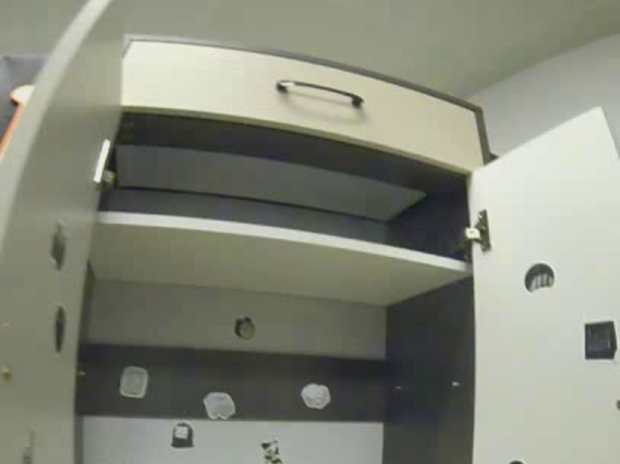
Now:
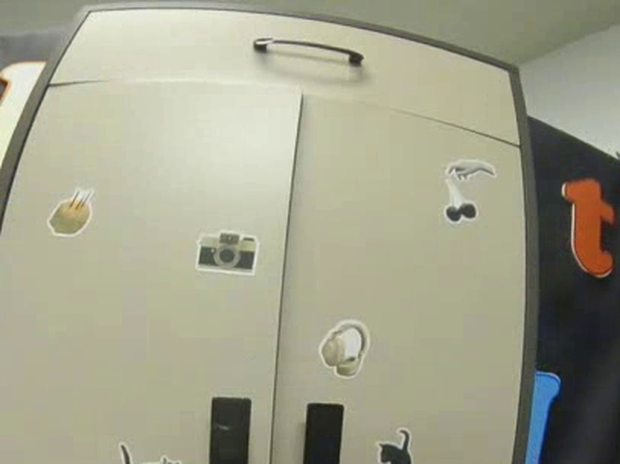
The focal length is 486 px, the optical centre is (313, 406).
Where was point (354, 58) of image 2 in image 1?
[355, 101]
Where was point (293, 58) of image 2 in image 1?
[308, 99]
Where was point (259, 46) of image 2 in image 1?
[281, 86]
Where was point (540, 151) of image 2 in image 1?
hidden
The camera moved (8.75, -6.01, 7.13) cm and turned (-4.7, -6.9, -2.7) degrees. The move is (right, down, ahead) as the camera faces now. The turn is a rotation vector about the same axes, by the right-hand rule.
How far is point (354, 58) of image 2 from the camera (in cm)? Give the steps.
Match in image 1: (355, 101)
Lens distortion: too large to triangulate
Estimated depth ~ 37.4 cm
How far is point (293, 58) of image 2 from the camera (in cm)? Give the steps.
Match in image 1: (308, 99)
Lens distortion: too large to triangulate
Estimated depth ~ 36.5 cm
